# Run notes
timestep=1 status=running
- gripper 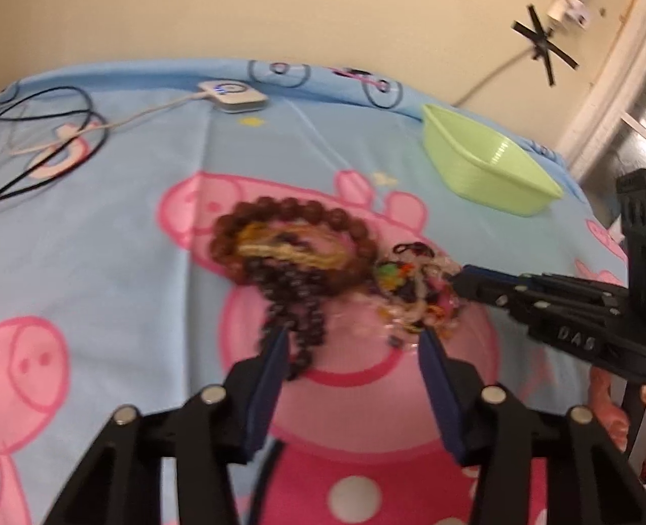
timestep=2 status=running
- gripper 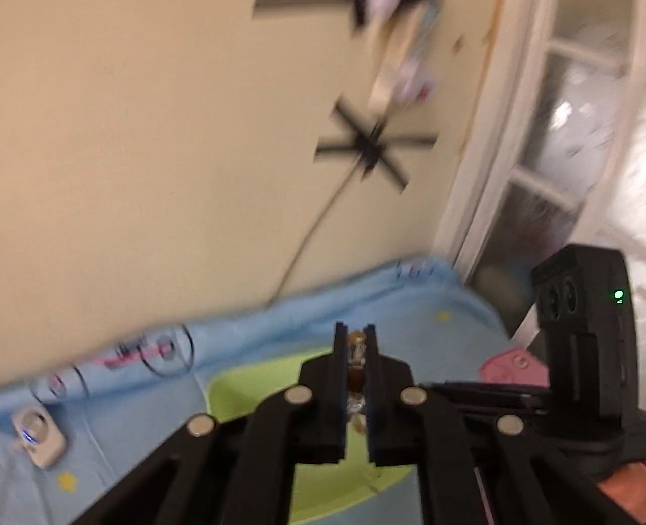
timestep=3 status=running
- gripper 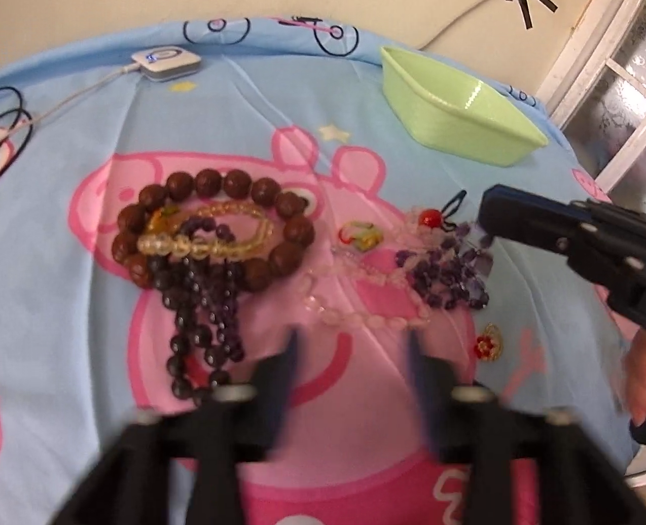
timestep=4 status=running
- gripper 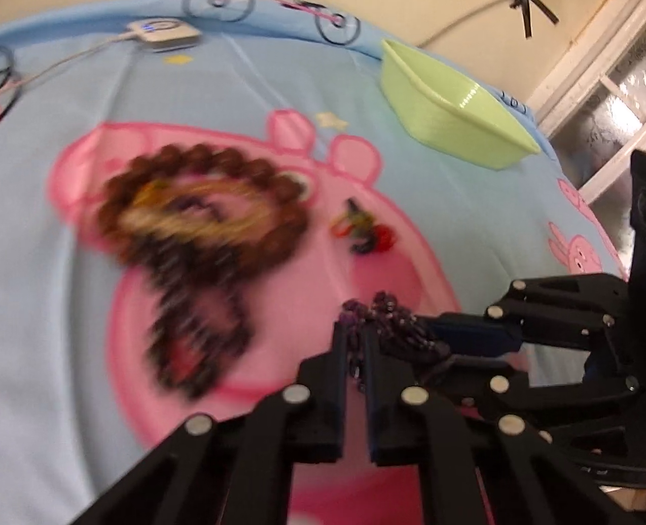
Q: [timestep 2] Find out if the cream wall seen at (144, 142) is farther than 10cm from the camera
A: yes
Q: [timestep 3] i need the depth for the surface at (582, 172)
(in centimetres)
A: 40.3cm
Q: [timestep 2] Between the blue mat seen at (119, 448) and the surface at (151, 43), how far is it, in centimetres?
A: 39.3cm
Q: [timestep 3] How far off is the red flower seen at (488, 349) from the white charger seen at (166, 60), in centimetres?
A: 38.4cm
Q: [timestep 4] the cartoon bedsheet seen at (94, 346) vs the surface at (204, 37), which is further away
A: the surface at (204, 37)
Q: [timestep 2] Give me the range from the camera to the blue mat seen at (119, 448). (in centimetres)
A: 24.3cm
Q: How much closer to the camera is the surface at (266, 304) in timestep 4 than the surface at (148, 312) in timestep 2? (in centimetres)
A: 19.5cm
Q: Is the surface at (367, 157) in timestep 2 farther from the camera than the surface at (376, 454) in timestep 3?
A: yes
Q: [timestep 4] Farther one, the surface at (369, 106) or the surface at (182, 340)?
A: the surface at (369, 106)
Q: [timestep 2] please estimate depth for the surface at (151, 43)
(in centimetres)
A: 18.6cm
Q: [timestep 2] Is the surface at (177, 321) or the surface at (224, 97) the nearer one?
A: the surface at (224, 97)
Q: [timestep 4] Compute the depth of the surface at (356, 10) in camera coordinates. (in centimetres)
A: 33.6cm
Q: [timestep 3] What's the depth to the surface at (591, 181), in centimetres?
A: 39.5cm
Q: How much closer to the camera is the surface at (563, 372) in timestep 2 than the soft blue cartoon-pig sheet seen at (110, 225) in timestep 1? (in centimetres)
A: 7.6cm
